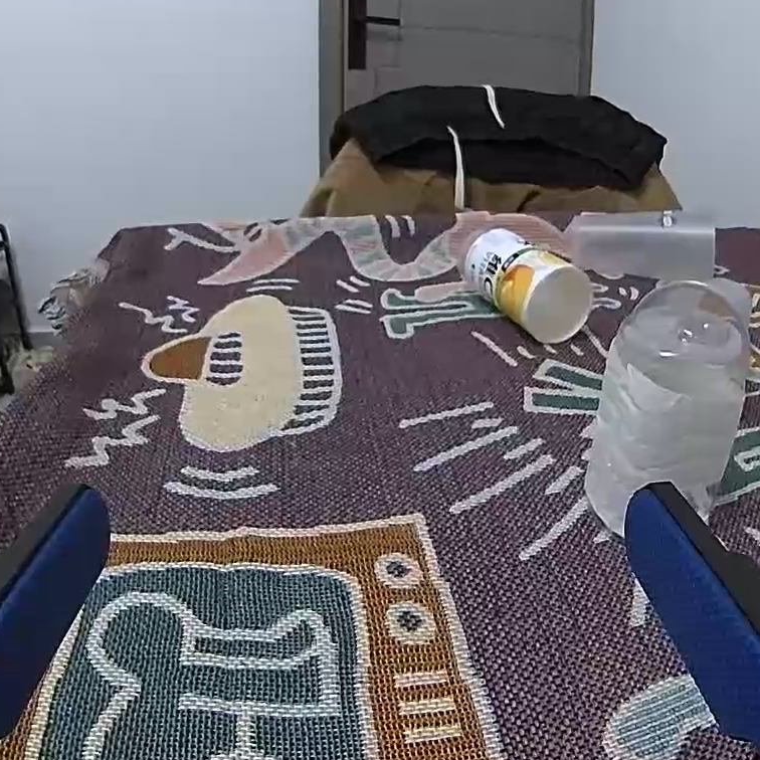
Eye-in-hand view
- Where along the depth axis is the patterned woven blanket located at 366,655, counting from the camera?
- 21.5 centimetres.
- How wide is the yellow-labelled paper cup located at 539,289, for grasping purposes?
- 5.9 centimetres.
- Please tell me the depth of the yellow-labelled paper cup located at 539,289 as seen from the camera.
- 44.6 centimetres.
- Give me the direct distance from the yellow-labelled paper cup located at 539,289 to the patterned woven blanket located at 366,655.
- 30.4 centimetres.
